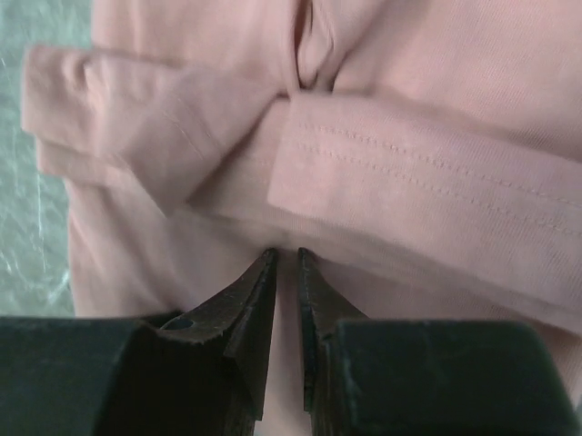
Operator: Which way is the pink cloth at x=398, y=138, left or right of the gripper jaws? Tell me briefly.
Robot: For the pink cloth, it's right.
